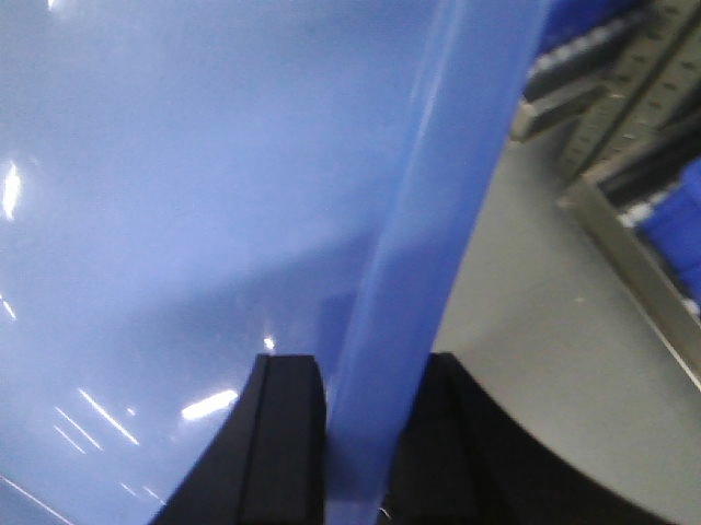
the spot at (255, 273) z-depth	17 centimeters.
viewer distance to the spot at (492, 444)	8 centimeters.
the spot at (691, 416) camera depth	97 centimeters.
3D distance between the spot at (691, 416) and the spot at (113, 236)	109 centimeters.
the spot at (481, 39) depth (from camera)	8 centimeters.
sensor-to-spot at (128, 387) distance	18 centimeters.
